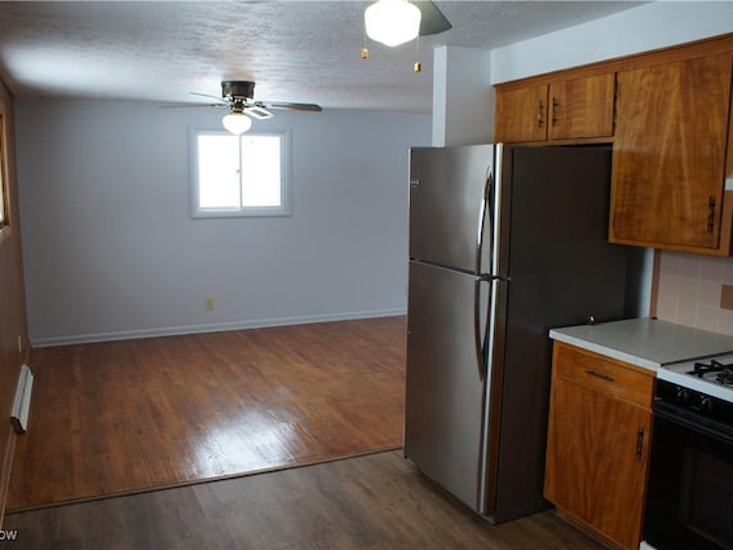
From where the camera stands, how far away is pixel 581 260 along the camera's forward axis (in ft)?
9.65

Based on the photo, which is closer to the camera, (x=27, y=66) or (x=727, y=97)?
(x=727, y=97)

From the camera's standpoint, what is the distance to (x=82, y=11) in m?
2.71

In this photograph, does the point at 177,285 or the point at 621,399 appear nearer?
the point at 621,399

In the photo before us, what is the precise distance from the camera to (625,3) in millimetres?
2645

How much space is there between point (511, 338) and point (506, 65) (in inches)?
60.0

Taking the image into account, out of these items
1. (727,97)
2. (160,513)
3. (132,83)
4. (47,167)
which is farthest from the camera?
(47,167)

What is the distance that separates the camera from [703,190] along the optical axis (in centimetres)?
251

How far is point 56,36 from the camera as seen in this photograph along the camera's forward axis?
3.20m

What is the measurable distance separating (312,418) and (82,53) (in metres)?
2.60

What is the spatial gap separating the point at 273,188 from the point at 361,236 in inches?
44.0

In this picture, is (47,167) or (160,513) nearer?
(160,513)

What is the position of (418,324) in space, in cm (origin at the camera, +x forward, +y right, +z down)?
(329, 26, 25)

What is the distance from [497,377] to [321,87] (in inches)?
118

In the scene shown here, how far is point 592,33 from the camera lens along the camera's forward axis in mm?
2928

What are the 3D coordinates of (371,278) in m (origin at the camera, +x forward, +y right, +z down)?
(7.32, 0.06, 0.04)

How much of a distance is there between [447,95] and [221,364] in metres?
3.13

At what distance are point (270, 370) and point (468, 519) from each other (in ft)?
8.66

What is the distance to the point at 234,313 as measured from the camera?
6716 mm

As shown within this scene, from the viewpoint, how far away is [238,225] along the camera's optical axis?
21.7 ft

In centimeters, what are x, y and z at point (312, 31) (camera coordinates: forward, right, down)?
(307, -26, -116)

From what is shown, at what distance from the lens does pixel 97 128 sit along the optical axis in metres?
5.92

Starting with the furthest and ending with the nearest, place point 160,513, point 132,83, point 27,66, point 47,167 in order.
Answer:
1. point 47,167
2. point 132,83
3. point 27,66
4. point 160,513
